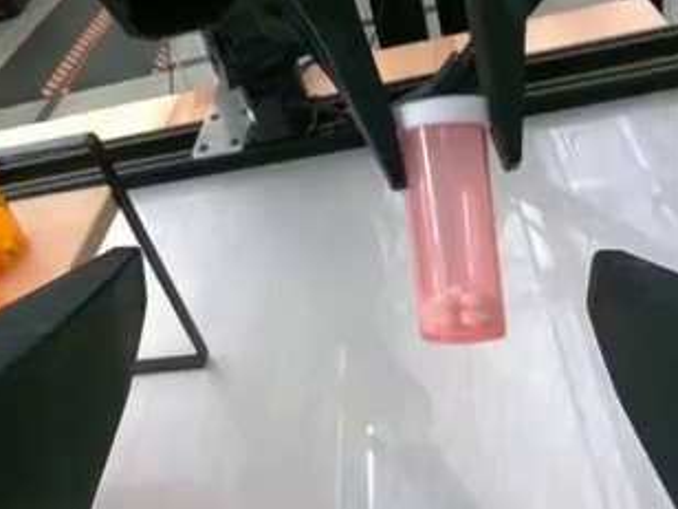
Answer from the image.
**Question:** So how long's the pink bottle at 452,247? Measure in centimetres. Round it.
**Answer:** Approximately 6 cm

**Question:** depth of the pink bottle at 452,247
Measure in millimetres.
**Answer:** Approximately 181 mm

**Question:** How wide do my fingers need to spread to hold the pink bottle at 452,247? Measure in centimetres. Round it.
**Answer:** Approximately 2 cm

